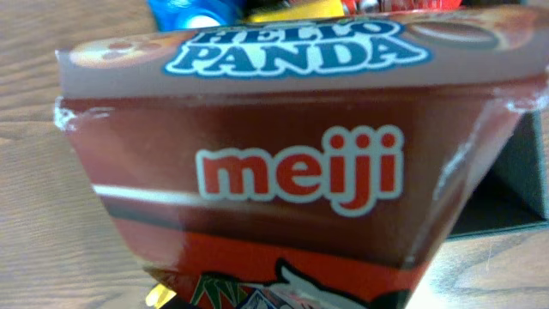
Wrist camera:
Input: Tell which is farther away: the point at column 73, row 287 or the point at column 216, row 289.
Output: The point at column 73, row 287
Input: Which of these two is further from the camera: the point at column 527, row 177, the point at column 70, row 206?
Output: The point at column 70, row 206
Input: What's the camera depth reading for the point at column 27, row 145 in cm?
Output: 27.8 centimeters
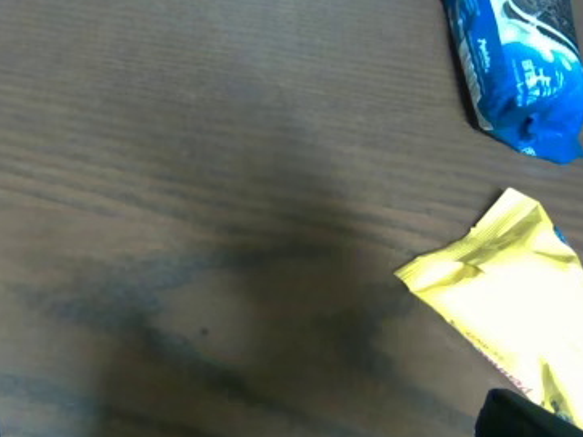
Input: Which of these two is further from the camera: the point at column 175, row 381, the point at column 513, row 193?
Output: The point at column 513, row 193
Input: What's the camera depth reading for the point at column 522, row 39 in cm?
Output: 22.6 centimeters
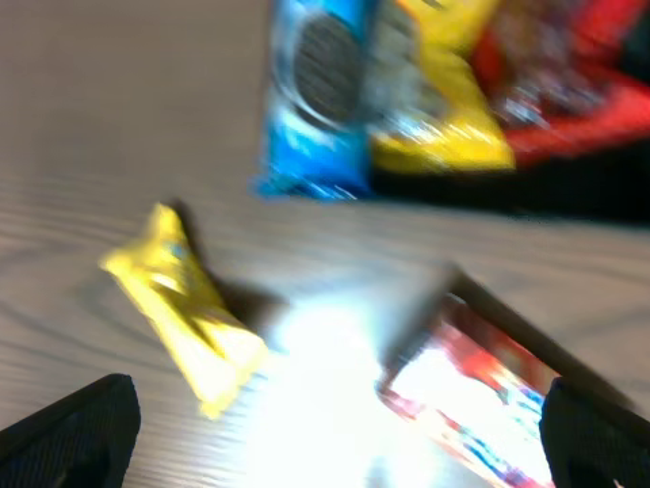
Input: Which of these two is further from the camera: the point at column 176, row 241, the point at column 31, row 336?
Output: The point at column 31, row 336
Input: What's the camera depth reading for the point at column 197, row 69 in cm?
Output: 27.9 centimeters
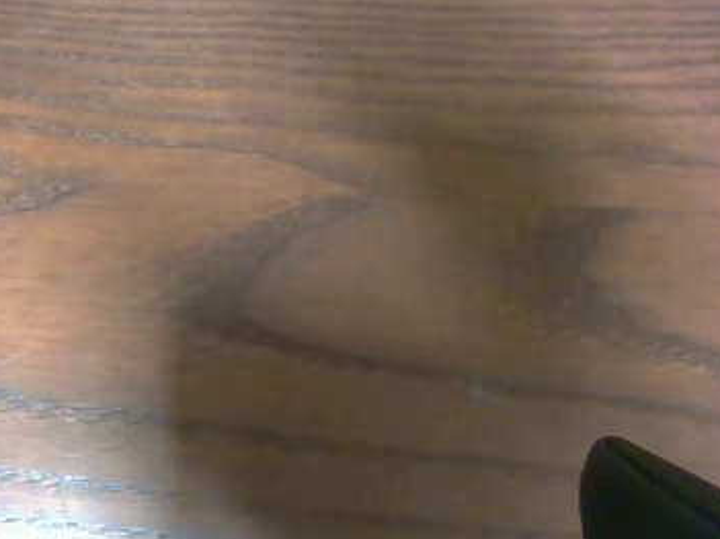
Input: Which of these two is further from the camera: the point at column 575, row 56, the point at column 33, row 224?
Output: The point at column 575, row 56
Input: What's the camera depth reading for the point at column 161, row 296 in cm?
Output: 18.0 centimeters
